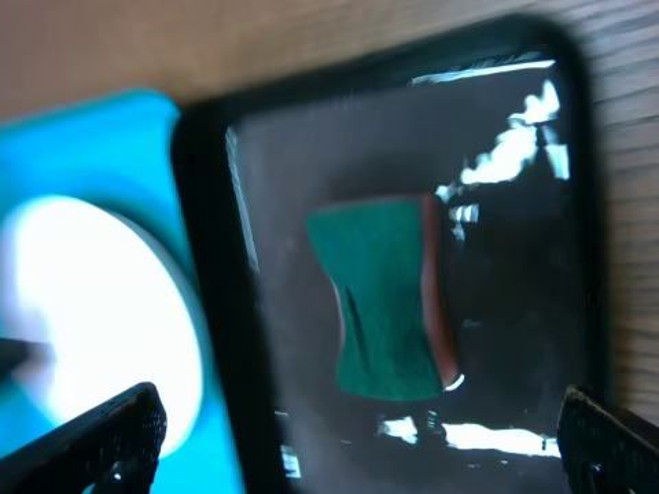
- the point at (444, 95) camera range: 19.0 cm
- more distant: the point at (70, 133) or the point at (533, 434): the point at (70, 133)
- proximity winner the point at (175, 297) vs the point at (339, 199): the point at (339, 199)
- the point at (444, 95) / the point at (118, 361) distance: 27.4 cm
- camera range gap the point at (118, 361) over the point at (113, 109): 4.5 cm
- the point at (113, 109)–the point at (70, 133) distance: 4.3 cm
